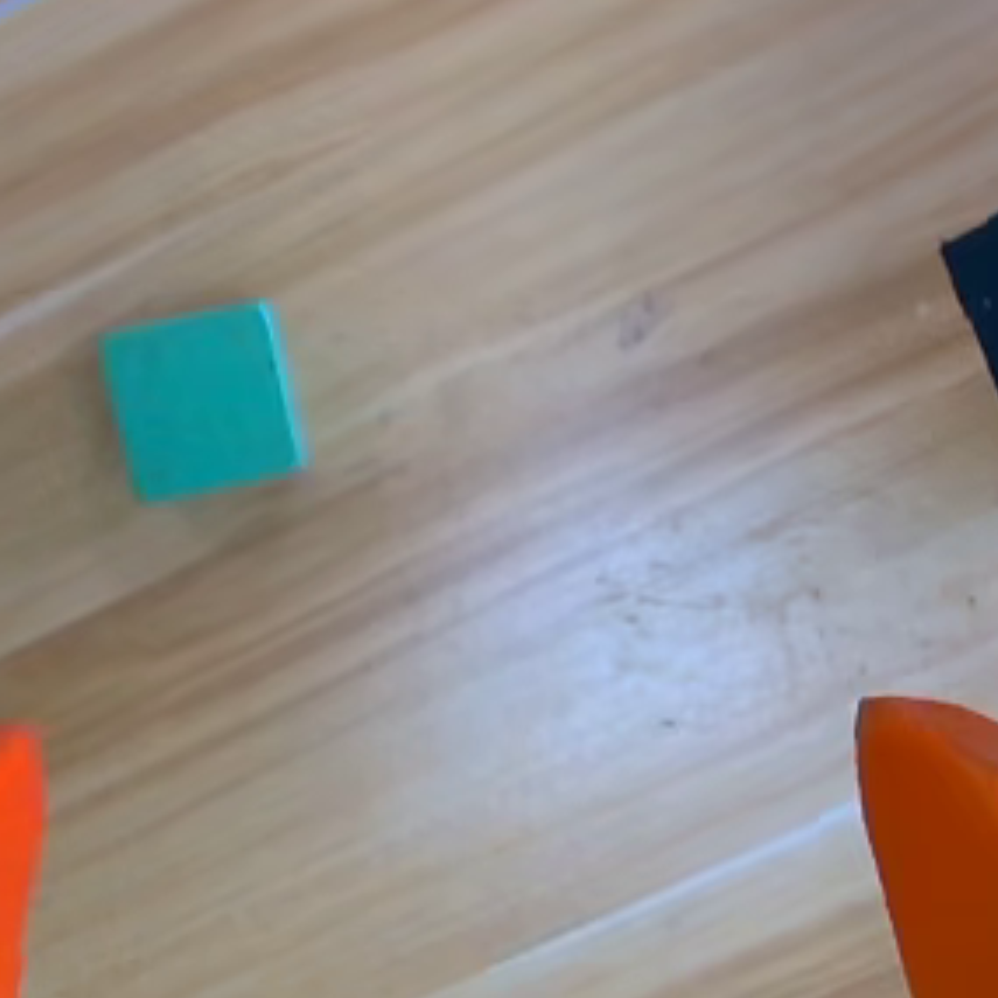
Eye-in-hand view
the teal-green cube measured width ... 41 millimeters
